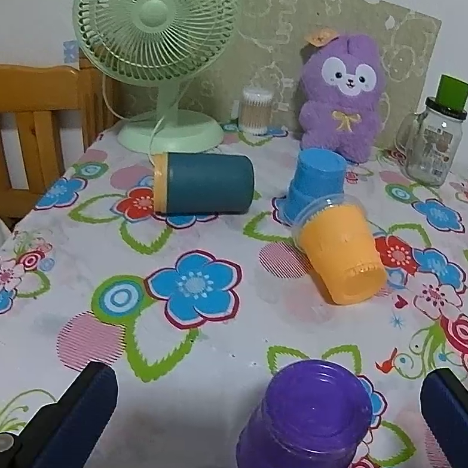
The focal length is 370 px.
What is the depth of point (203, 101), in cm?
62.5
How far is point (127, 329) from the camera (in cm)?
27.1
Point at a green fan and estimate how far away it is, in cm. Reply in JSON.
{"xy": [158, 0], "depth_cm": 33.3}
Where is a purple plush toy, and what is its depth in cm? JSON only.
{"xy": [344, 81], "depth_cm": 52.3}
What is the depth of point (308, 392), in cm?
16.3
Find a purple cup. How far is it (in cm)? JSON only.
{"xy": [297, 443], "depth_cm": 14.4}
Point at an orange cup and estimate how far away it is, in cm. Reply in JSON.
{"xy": [334, 235], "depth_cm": 31.4}
